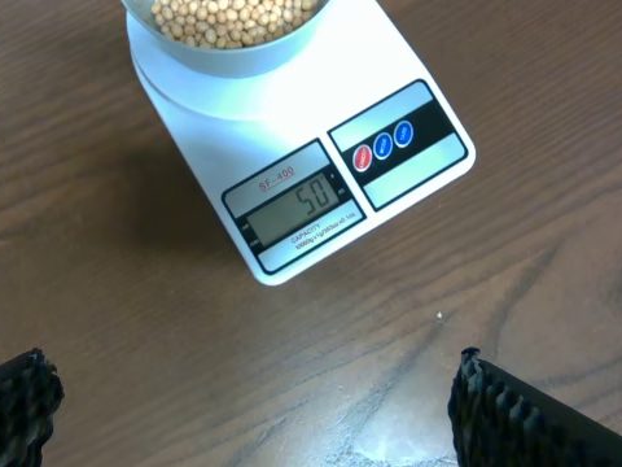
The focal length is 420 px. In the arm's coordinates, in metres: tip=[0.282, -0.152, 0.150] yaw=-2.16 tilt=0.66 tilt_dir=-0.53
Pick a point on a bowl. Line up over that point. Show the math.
Bowl: at (246, 62)
Where the gripper would land: (266, 345)
Error right in the picture ≈ -0.010 m
Error up in the picture ≈ 0.139 m
Picture right, in the arm's axes = (cos(yaw), sin(yaw)) = (cos(-2.16), sin(-2.16)) = (-0.556, -0.831)
Picture up, in the arm's axes = (-sin(yaw), cos(yaw)) = (0.831, -0.556)
Move = error right * picture right + error up * picture up = -0.010 * (-0.556, -0.831) + 0.139 * (0.831, -0.556) = (0.121, -0.069) m
Target = tip + move = (0.282, -0.152) + (0.121, -0.069) = (0.403, -0.221) m
Length of the move = sqrt(0.121^2 + (-0.069)^2) = 0.139 m
Lined up before moving (within 0.02 m)? 0.139 >= 0.02, so no
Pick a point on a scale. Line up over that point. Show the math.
Scale: at (322, 142)
Where the gripper would land: (266, 345)
Error right in the picture ≈ 0.032 m
Error up in the picture ≈ 0.116 m
Picture right, in the arm's axes = (cos(yaw), sin(yaw)) = (cos(-2.16), sin(-2.16)) = (-0.556, -0.831)
Picture up, in the arm's axes = (-sin(yaw), cos(yaw)) = (0.831, -0.556)
Move = error right * picture right + error up * picture up = 0.032 * (-0.556, -0.831) + 0.116 * (0.831, -0.556) = (0.079, -0.091) m
Target = tip + move = (0.282, -0.152) + (0.079, -0.091) = (0.361, -0.243) m
Length of the move = sqrt(0.079^2 + (-0.091)^2) = 0.121 m
Lined up before moving (within 0.02 m)? 0.121 >= 0.02, so no
